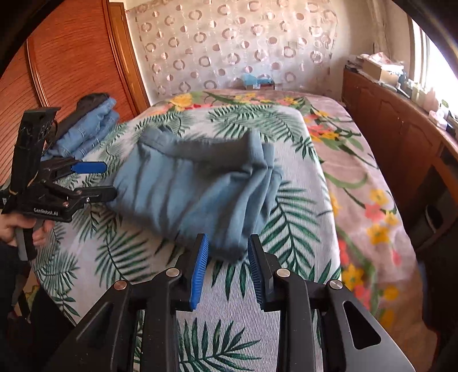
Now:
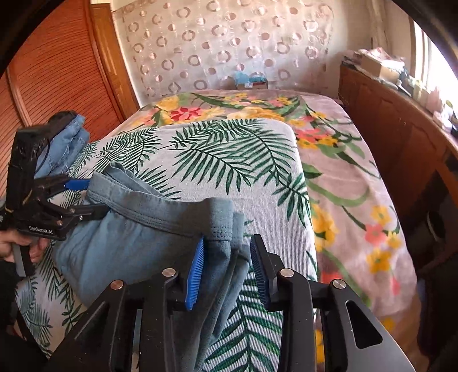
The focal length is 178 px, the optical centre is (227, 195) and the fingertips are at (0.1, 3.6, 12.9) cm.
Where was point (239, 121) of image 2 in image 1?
[259, 106]
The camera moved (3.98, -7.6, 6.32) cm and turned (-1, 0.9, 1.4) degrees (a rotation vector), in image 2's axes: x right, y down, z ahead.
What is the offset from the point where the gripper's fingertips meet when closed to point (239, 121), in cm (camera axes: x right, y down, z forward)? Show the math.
In image 1: (259, 106)
Lens distortion: too large to triangulate
Estimated depth ≈ 29.1 cm
Right of the camera ≈ 2.1 cm
Down from the camera ≈ -13.0 cm
Offset = (right, down, depth) - fingertips = (2.1, -13.0, 29.1) - (0.1, 3.6, 12.9) = (2.0, -16.6, 16.2) cm
Between the fingers? no
